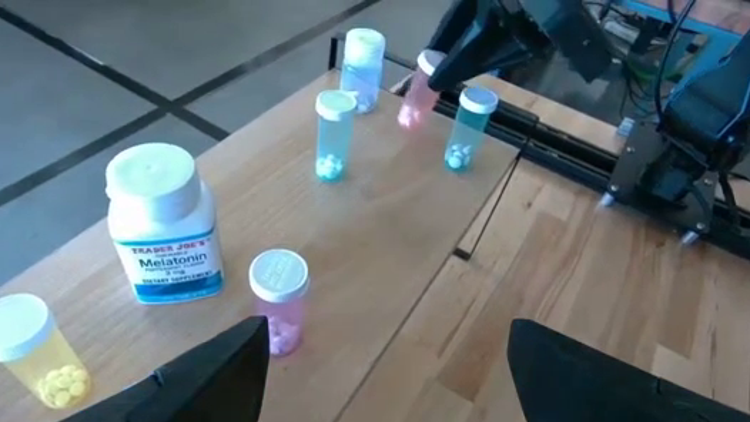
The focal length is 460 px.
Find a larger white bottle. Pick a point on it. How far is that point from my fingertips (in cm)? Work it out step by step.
Where the fingertips would meet: pixel (399, 341), depth ≈ 11.0 cm
Larger white bottle: pixel (161, 230), depth ≈ 21.9 cm
Forward = object depth - fingertip depth = 21.9 - 11.0 = 10.9 cm
Right of the fingertips ≈ -10.3 cm
Down from the fingertips ≈ -3.3 cm
Total distance = sqrt(forward^2 + right^2 + down^2) = sqrt(10.9^2 + (-10.3)^2 + (-3.3)^2) = 15.4 cm
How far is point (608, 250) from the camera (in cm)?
54.7
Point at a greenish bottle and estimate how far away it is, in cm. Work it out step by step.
Position in the image: (468, 127)
Opposite edges: (459, 169), (482, 87)
Size in pixels = sqrt((482 - 459)^2 + (169 - 87)^2) = 85 px
Real size ≈ 6.4 cm
Distance = focal length * real size / size in pixels = 460 * 6.4 / 85 = 34.6 cm
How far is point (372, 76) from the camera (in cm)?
37.9
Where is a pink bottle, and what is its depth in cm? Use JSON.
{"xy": [277, 298], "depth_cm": 20.5}
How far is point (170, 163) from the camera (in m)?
0.22
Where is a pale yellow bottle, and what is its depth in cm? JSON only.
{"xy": [33, 350], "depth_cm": 18.0}
